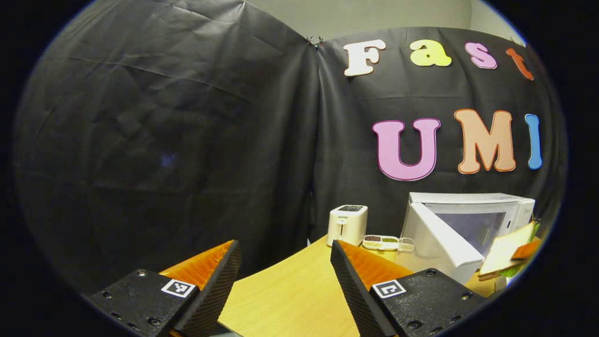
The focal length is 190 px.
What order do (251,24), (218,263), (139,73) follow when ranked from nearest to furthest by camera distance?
(218,263)
(139,73)
(251,24)

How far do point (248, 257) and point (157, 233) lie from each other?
346mm

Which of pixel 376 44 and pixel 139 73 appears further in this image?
pixel 376 44

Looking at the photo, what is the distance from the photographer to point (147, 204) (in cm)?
35.0

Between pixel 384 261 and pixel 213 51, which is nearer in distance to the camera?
pixel 384 261

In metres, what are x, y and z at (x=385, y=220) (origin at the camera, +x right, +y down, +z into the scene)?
(0.403, 0.278, 0.780)

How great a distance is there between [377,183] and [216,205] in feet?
2.251

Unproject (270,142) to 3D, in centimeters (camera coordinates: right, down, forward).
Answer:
(-11.2, -11.5, 70.6)

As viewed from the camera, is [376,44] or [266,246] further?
[376,44]

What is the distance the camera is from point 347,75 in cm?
92.2

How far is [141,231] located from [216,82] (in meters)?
0.561

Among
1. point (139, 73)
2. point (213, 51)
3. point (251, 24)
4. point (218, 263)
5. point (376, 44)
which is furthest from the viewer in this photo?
point (376, 44)

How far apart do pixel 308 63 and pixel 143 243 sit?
4.048ft

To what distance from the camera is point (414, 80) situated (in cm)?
68.7

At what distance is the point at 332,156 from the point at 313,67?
0.643m

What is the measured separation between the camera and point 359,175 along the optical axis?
867 millimetres

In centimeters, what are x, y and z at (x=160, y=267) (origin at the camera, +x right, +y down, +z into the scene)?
(-38.0, 32.5, 34.4)

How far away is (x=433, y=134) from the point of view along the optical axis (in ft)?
2.095

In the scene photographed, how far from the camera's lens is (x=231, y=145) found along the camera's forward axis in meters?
0.567

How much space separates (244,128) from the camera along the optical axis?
61.1cm

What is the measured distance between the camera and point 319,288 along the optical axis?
361mm

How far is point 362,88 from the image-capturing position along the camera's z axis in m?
0.868

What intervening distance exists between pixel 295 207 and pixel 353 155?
0.395 meters
